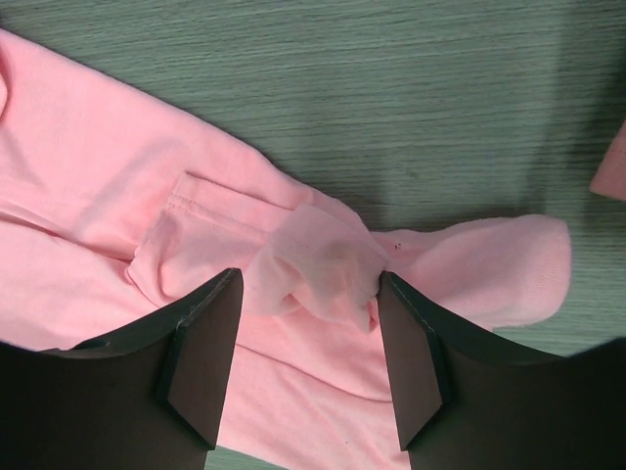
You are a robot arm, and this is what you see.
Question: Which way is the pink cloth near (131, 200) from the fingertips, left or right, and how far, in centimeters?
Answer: left by 11.3

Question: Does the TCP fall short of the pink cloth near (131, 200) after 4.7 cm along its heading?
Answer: yes

